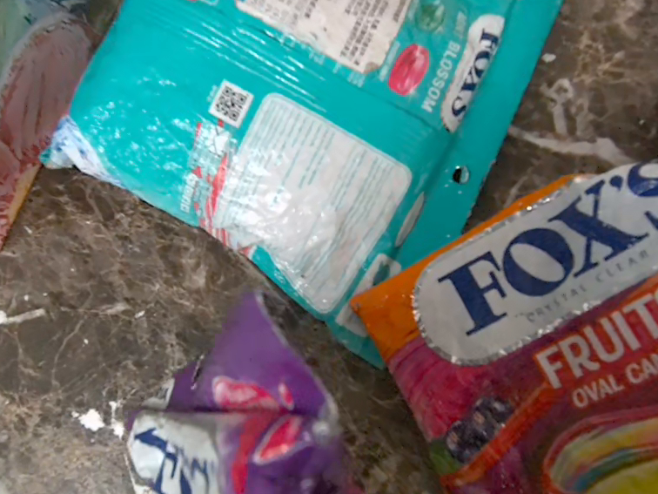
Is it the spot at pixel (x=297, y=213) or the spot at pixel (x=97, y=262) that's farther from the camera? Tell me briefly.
Farther: the spot at pixel (x=97, y=262)
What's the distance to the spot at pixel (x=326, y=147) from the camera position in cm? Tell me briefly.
I'd say 20.2 centimeters.
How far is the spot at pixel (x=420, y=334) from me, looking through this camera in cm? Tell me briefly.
The camera is 19.8 centimeters from the spot at pixel (x=420, y=334).
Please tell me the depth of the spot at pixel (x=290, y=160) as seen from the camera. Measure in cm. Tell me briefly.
20.2 centimeters, roughly.
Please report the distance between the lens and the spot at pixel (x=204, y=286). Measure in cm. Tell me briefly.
23.3 centimeters from the camera.
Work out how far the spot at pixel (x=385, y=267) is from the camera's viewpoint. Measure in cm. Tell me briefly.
I'd say 21.4 centimeters.
